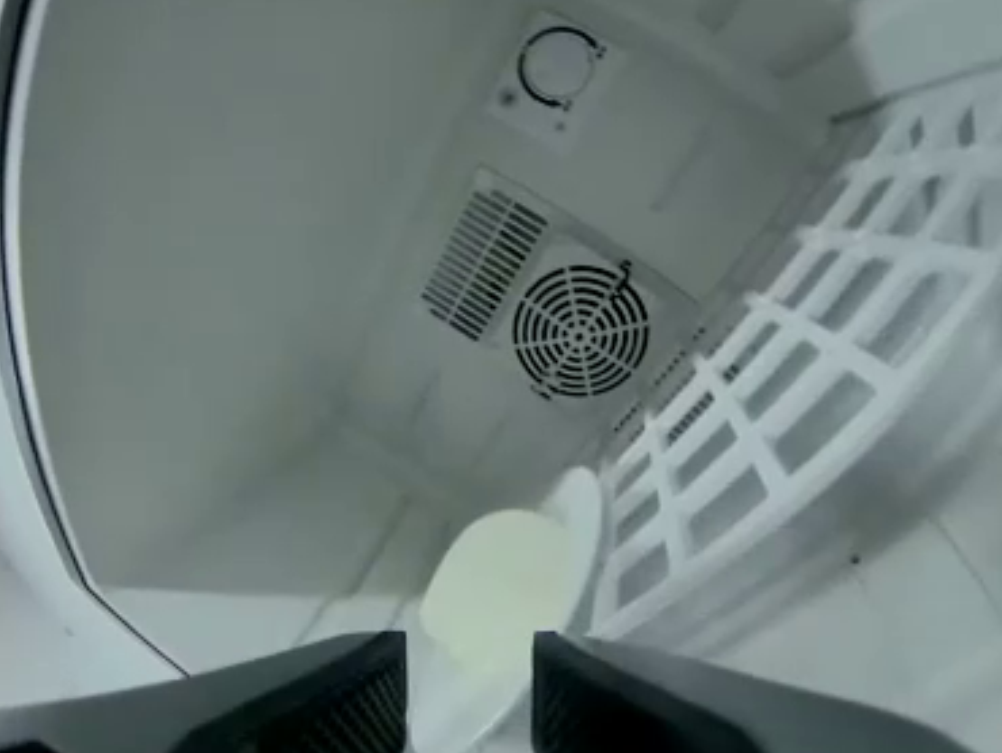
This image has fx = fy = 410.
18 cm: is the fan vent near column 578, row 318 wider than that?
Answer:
No
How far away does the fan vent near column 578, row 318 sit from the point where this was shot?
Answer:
Around 21.8 cm
